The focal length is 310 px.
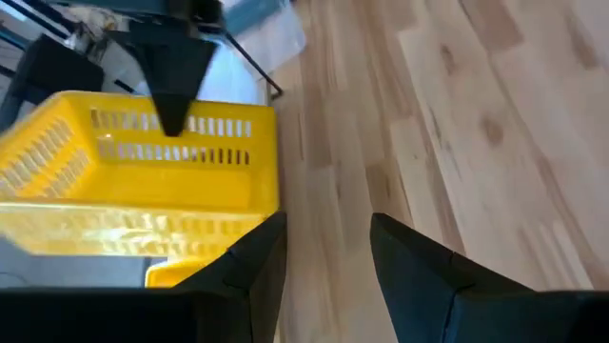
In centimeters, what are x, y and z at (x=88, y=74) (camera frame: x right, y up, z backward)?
(-213.6, 97.7, -299.2)

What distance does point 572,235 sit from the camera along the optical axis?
0.928 feet

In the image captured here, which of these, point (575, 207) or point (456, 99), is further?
point (456, 99)

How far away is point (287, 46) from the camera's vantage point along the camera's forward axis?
574mm

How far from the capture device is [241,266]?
0.218 feet

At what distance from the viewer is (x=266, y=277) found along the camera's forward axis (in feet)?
0.229

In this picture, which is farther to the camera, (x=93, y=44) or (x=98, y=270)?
(x=93, y=44)

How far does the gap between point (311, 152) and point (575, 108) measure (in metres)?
0.309

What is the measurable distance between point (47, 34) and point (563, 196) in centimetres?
424.2

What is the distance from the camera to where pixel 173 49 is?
213mm

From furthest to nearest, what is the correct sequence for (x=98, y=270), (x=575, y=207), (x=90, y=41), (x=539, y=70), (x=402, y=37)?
(x=90, y=41) → (x=98, y=270) → (x=402, y=37) → (x=539, y=70) → (x=575, y=207)

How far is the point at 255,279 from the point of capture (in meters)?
0.061

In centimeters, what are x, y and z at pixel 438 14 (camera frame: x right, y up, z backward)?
(18.7, 22.7, -43.6)

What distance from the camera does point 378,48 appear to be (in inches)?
18.42

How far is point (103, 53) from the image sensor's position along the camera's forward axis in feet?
10.855

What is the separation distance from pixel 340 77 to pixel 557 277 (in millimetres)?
366

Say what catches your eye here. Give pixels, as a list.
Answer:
- held basket (143,181)
